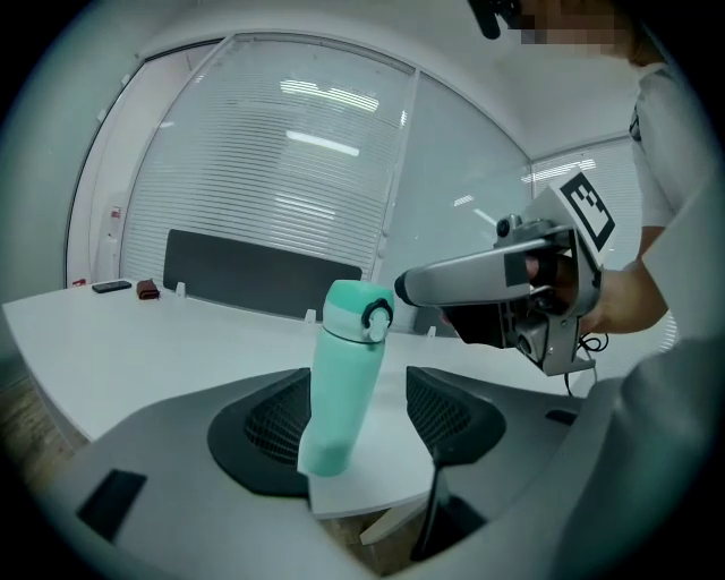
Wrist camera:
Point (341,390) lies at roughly 13.1cm from the camera.
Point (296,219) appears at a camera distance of 61.3cm.
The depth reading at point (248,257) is 55.2cm.
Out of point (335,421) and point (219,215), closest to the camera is point (335,421).
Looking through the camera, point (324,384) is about 13.4cm away.
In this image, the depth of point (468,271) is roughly 8.0cm.
